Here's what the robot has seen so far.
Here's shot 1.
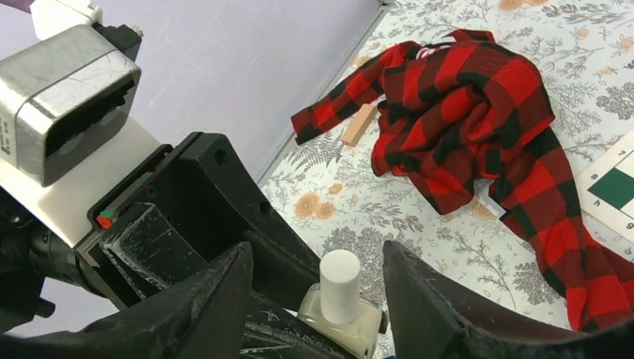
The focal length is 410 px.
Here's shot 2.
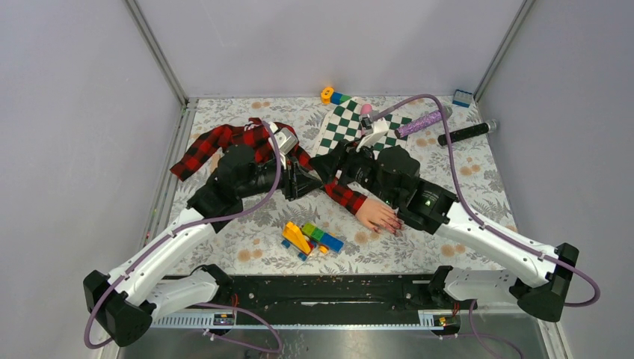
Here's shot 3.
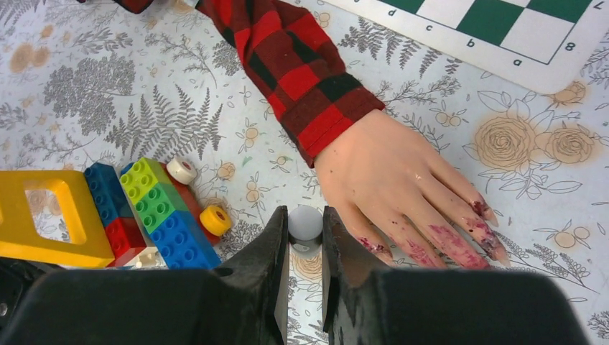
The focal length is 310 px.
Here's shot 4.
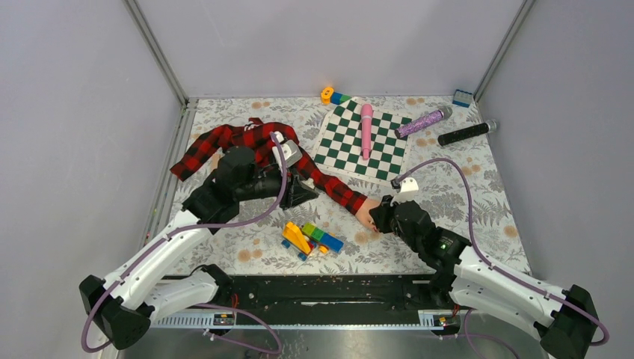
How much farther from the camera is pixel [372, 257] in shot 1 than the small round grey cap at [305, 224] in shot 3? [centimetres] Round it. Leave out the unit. 41
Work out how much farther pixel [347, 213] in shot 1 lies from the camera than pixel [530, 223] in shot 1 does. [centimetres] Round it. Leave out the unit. 20
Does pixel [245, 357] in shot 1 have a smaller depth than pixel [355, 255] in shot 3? nope
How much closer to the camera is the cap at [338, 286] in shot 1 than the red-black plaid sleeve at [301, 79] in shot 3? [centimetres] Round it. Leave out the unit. 9
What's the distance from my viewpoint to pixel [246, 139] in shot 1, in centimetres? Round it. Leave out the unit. 80
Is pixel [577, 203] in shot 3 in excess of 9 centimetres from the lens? yep
